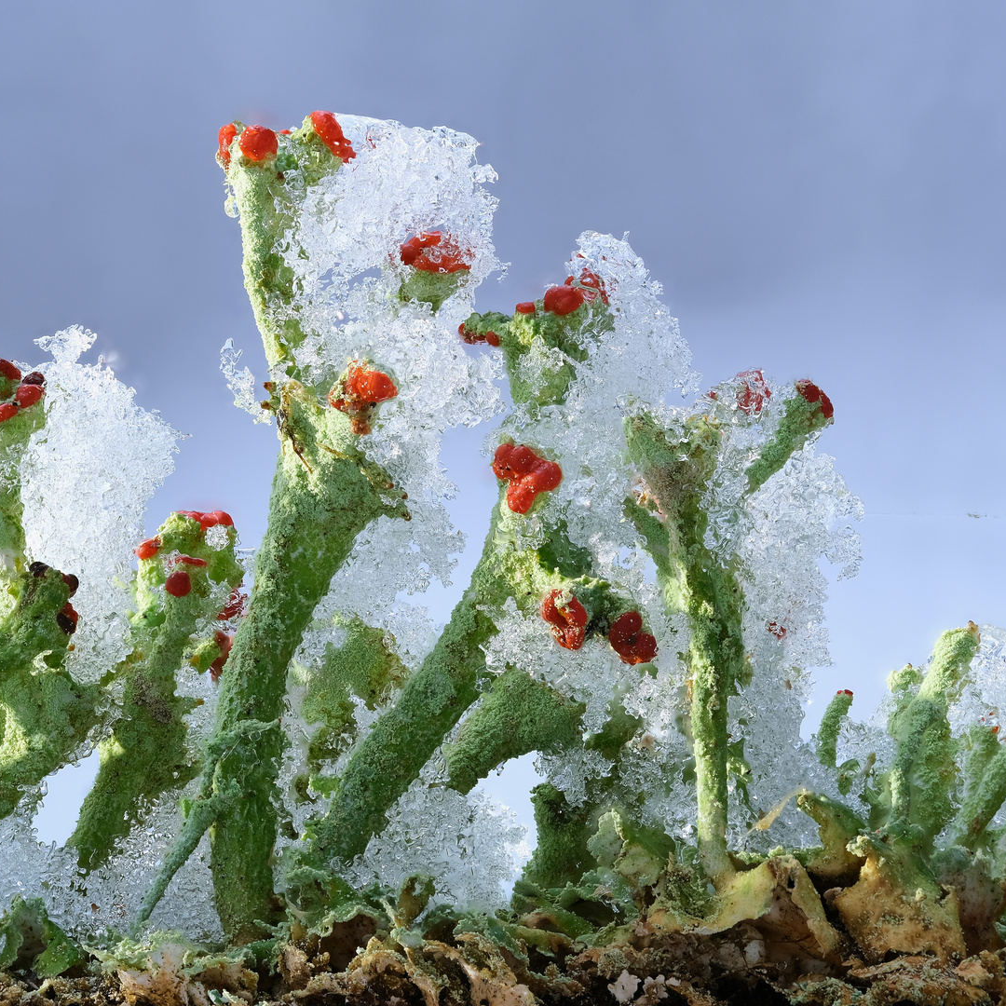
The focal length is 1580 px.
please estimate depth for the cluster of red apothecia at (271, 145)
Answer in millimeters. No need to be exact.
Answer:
Approximately 39 millimetres.
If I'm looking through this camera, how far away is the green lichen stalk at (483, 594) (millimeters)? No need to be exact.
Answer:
Approximately 39 millimetres.
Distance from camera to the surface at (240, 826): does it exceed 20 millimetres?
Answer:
Yes.
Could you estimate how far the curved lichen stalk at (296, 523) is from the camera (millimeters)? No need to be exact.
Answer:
Approximately 38 millimetres.
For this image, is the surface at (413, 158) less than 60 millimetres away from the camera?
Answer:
Yes.
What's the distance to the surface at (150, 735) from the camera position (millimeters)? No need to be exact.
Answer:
Approximately 40 millimetres.
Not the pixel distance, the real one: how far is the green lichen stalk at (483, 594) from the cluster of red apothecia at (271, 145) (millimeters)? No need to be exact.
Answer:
Approximately 12 millimetres.
